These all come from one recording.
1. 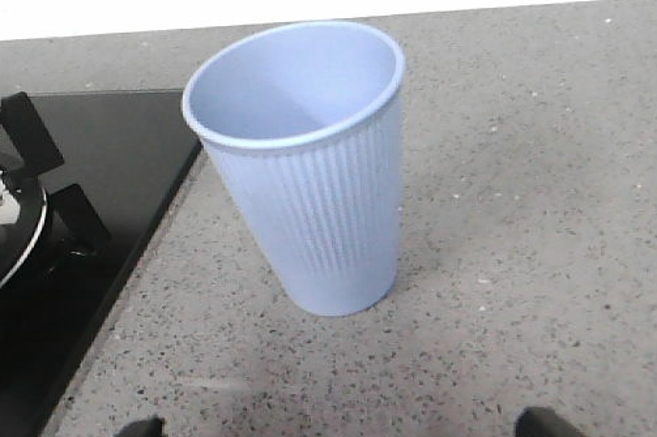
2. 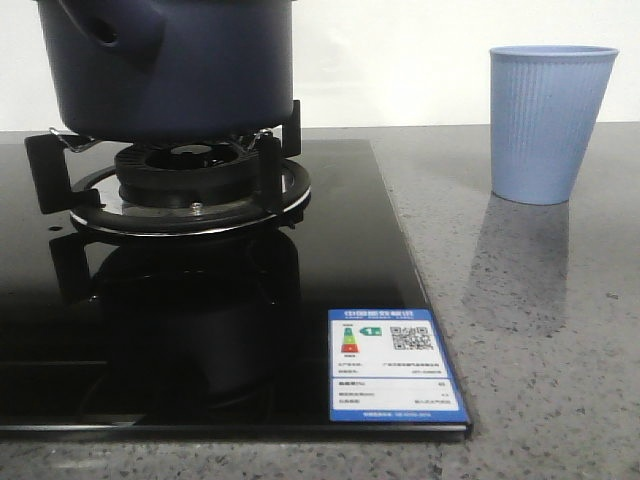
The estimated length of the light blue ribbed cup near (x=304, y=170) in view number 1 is 11 cm.
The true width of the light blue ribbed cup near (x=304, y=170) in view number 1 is 7 cm.
